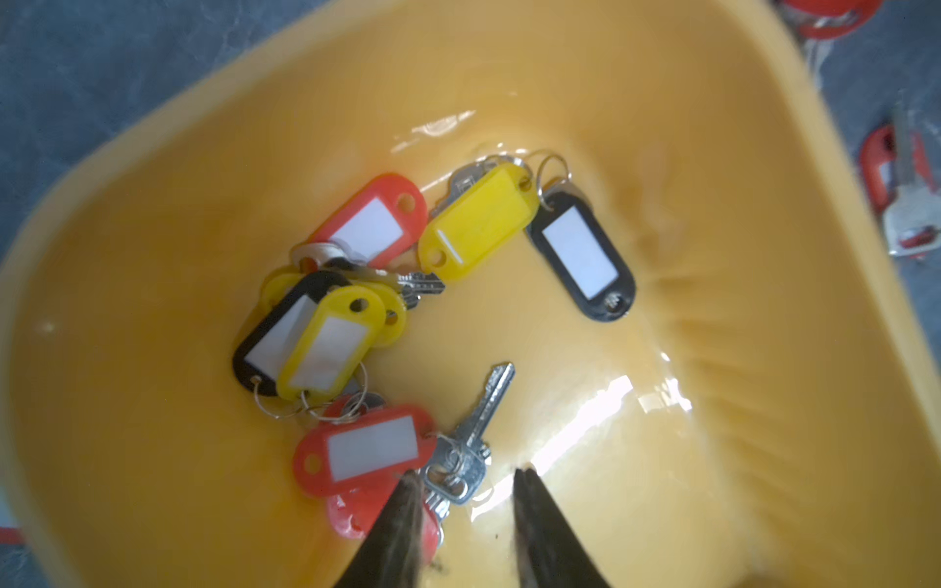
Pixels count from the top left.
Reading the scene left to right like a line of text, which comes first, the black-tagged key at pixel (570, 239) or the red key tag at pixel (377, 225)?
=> The red key tag.
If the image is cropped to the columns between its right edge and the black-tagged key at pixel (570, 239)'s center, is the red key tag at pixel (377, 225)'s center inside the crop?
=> No.
